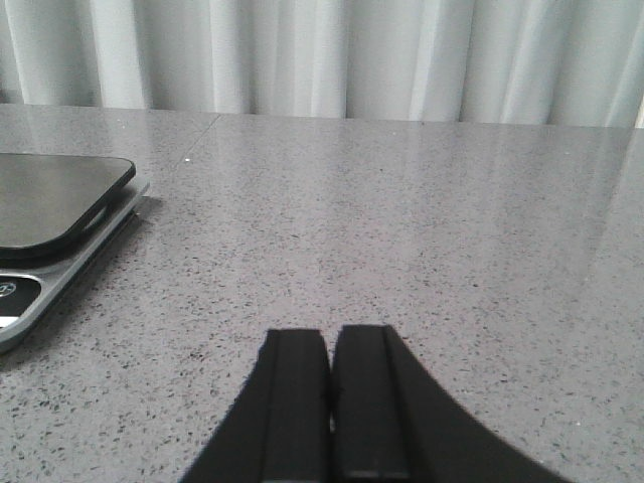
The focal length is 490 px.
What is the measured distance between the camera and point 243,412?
0.079 metres

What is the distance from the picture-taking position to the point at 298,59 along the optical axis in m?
0.679

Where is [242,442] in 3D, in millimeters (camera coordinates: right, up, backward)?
(-11, -30, -71)

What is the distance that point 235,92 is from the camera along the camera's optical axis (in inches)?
26.76

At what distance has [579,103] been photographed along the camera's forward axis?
0.687 m

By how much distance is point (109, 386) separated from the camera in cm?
22.0

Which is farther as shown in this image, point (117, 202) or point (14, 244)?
point (117, 202)

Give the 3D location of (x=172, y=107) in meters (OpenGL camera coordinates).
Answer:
(-0.207, 0.174, -0.704)

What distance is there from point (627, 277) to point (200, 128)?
47.5 cm

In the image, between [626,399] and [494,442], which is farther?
[626,399]

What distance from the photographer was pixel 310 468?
0.067 metres

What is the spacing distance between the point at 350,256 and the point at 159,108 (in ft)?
1.569

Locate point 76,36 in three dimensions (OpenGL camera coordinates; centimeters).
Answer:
(-32.8, 26.2, -67.8)

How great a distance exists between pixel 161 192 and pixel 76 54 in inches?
15.40

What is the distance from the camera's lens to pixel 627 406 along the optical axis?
0.723 ft

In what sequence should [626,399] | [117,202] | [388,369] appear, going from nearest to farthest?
1. [388,369]
2. [626,399]
3. [117,202]

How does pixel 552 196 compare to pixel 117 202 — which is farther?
pixel 552 196

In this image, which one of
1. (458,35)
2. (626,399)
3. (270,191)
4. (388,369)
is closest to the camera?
(388,369)

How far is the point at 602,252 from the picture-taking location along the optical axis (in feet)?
1.153

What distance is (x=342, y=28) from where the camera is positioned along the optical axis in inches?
25.32

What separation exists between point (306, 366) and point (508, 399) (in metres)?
0.164

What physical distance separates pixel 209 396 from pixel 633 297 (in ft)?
0.829

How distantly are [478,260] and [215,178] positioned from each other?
245 millimetres
